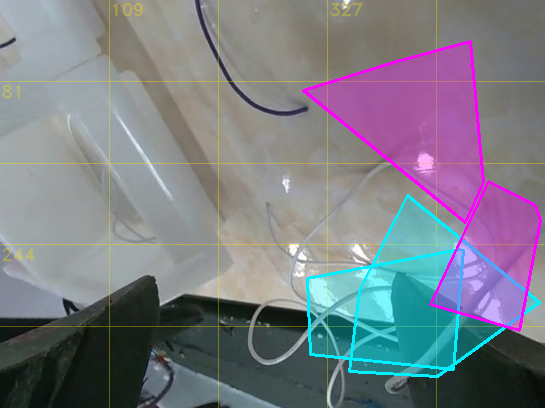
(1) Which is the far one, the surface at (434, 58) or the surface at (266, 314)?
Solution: The farther one is the surface at (266, 314).
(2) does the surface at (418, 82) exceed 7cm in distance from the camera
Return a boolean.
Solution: True
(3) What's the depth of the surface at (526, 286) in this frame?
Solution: It's 15cm away.
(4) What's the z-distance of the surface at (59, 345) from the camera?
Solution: It's about 8cm away.
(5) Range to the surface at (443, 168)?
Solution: Somewhere near 15cm.
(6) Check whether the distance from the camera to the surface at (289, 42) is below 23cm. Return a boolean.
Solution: True
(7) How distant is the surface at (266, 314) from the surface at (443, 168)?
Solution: They're about 20cm apart.
